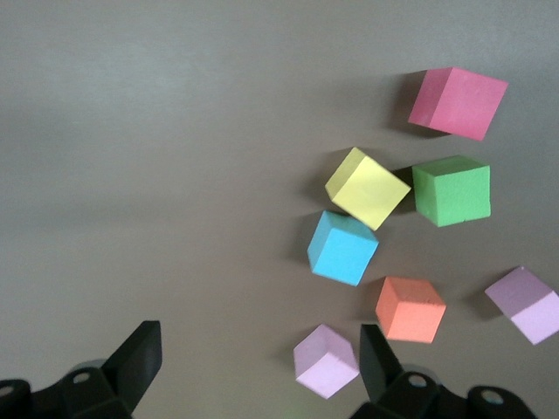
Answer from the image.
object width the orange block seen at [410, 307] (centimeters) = 8.6
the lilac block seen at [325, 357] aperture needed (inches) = 3.6
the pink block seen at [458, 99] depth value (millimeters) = 333
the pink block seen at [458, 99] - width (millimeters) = 80
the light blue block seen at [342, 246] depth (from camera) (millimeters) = 389
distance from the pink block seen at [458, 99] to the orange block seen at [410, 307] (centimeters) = 24.9
